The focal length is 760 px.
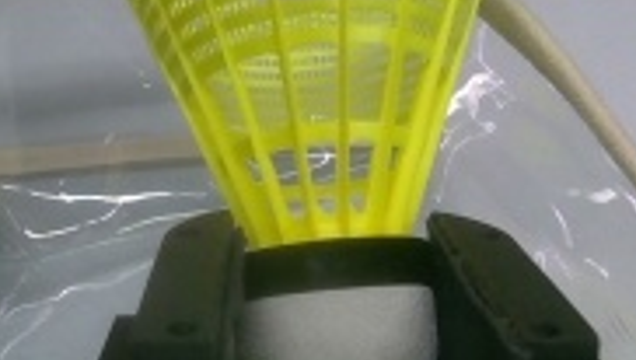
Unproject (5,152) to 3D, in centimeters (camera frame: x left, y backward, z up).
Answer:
(12.6, -29.6, 1.1)

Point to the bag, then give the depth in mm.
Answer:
(8, 106), 305 mm

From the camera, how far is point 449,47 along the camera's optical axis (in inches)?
3.79

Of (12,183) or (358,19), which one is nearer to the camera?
(358,19)

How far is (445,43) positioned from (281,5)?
0.069 feet

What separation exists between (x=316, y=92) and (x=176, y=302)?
0.101ft

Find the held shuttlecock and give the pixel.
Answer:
(312, 75)

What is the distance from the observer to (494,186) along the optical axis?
35.0cm

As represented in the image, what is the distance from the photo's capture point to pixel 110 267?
0.292 metres

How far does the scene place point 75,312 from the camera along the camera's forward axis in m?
0.282

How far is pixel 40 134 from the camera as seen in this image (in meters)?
0.304

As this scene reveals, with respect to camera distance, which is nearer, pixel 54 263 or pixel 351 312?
pixel 351 312

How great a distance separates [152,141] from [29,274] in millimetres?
74

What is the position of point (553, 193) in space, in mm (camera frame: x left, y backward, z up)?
(-107, -356, -7)

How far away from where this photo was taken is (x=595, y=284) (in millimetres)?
340

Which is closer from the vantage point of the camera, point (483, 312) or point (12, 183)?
point (483, 312)

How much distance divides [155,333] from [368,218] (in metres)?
0.034

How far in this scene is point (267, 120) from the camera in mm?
94

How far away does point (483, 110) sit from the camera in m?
0.368
